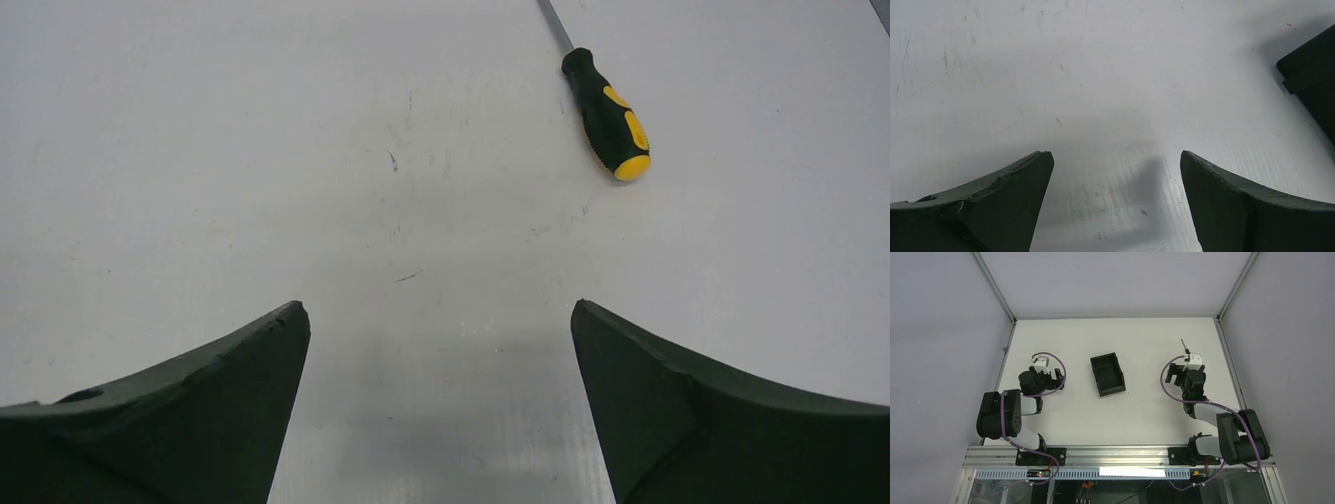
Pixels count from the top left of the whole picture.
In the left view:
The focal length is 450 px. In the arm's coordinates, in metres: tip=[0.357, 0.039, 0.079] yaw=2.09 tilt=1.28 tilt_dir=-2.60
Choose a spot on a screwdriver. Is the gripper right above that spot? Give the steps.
Screwdriver: pixel (610, 117)
Going straight down, the gripper lands at: (454, 350)
Offset right in the picture ≈ 0.081 m
Offset up in the picture ≈ 0.111 m
Picture right, in the arm's axes = (cos(yaw), sin(yaw)) = (cos(2.09), sin(2.09)) = (-0.496, 0.868)
Picture up, in the arm's axes = (-sin(yaw), cos(yaw)) = (-0.868, -0.496)
Move = offset right × picture right + offset up × picture up = 0.081 × (-0.496, 0.868) + 0.111 × (-0.868, -0.496) = (-0.137, 0.015) m
Target = tip + move = (0.357, 0.039) + (-0.137, 0.015) = (0.220, 0.054) m
Length of the move = √((-0.137)² + 0.015²) = 0.138 m
Lined up (within 0.02 m)? 0.138 ≥ 0.02, so no
